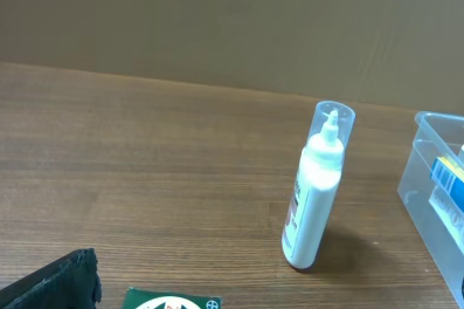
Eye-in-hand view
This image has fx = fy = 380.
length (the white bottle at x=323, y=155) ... 140 mm.
